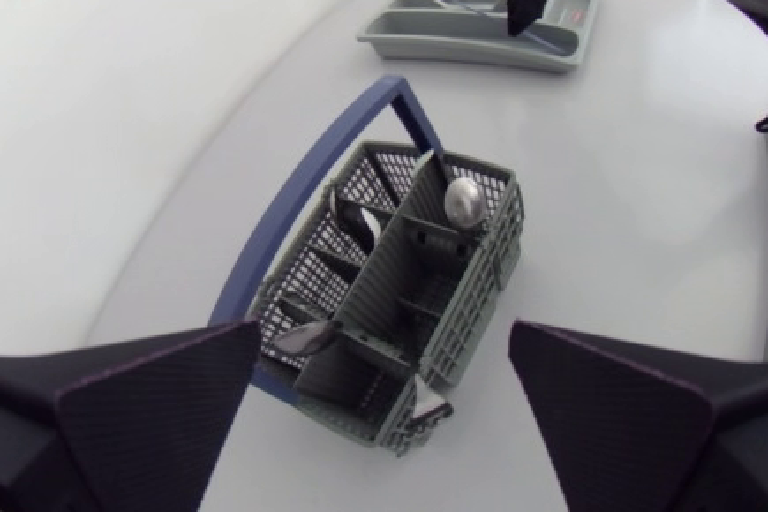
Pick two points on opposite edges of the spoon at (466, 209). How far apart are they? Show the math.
Real span ≈ 3.6 cm
Endpoints: (456, 178), (472, 228)
Apparent span = √((472 − 456)² + (228 − 178)²) = 52 px
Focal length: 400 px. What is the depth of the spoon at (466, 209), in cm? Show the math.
Distance = focal length × real span ÷ apparent span = 400 × 3.6 ÷ 52 = 27.7 cm
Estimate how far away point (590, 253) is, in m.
0.350
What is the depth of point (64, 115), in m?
0.457
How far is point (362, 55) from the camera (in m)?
0.666
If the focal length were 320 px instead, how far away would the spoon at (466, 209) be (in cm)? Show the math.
Distance = focal length × real span ÷ apparent span = 320 × 3.6 ÷ 52 = 22.2 cm
